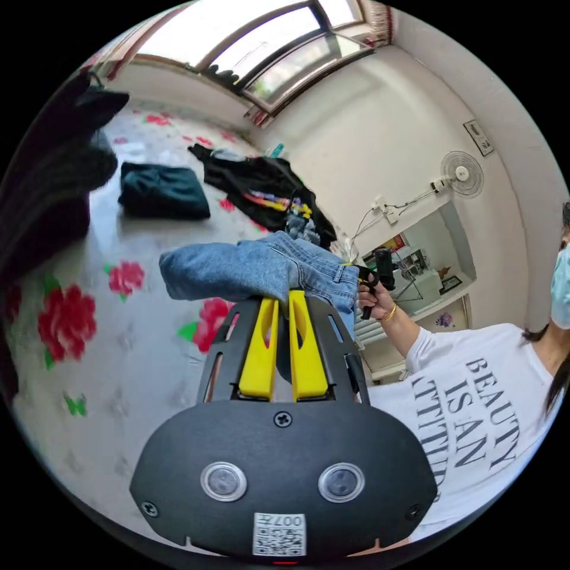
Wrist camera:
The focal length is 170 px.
point (283, 206) depth value (centimetres): 51.2
point (285, 198) z distance from camera (centimetres): 52.9
point (280, 219) to point (285, 206) straight line (centimetres): 5.2
lens-to-point (285, 206) distance (centimetres): 51.4
